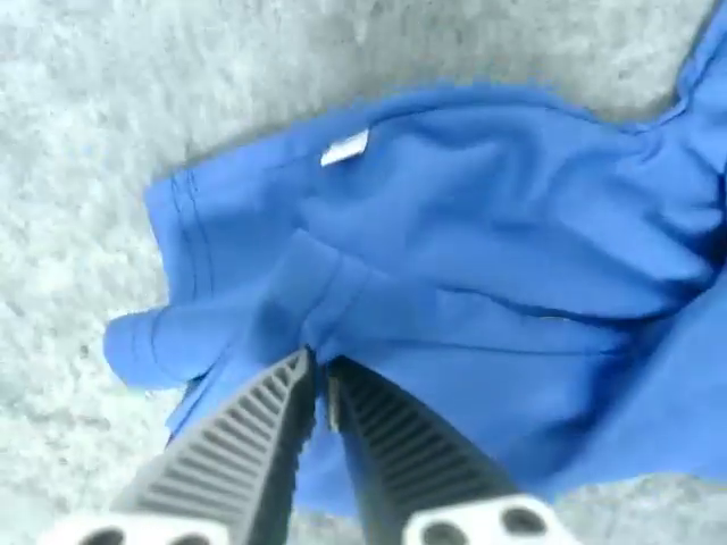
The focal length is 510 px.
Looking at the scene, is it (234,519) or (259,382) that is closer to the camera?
(234,519)

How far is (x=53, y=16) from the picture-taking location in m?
0.168

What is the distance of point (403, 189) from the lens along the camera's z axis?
0.527 ft

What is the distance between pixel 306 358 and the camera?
12.6 cm

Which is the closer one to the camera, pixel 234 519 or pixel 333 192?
pixel 234 519

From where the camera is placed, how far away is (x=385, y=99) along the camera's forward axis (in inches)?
6.70

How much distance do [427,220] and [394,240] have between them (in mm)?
12

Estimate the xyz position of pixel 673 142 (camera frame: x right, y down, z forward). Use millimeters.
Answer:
(101, -43, 167)

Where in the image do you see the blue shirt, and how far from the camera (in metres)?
(477, 251), 0.163 metres

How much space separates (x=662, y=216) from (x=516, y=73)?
0.066 m

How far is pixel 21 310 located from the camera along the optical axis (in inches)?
7.72

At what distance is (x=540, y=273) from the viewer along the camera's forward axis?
163 mm

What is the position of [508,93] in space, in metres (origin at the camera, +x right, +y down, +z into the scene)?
(0.047, -0.058, 0.164)

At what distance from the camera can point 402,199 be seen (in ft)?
0.529

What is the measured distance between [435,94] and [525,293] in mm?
70

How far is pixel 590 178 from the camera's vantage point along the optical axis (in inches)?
6.33

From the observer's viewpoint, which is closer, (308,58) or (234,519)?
(234,519)

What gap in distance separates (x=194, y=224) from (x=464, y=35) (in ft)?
0.355

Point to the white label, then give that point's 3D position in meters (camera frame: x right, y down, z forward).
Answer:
(343, 149), at (-0.006, -0.041, 0.166)
